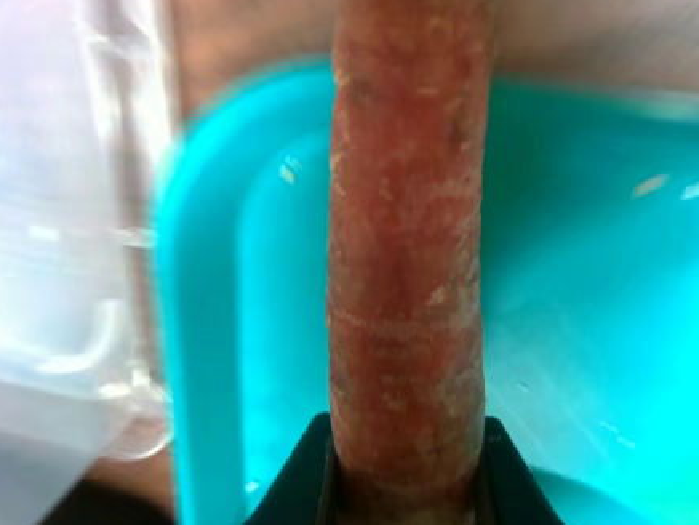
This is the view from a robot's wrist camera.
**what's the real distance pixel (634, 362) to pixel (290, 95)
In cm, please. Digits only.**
9

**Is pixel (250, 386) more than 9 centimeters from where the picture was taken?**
yes

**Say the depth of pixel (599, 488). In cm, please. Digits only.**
12

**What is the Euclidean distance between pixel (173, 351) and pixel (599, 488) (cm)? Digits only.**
11

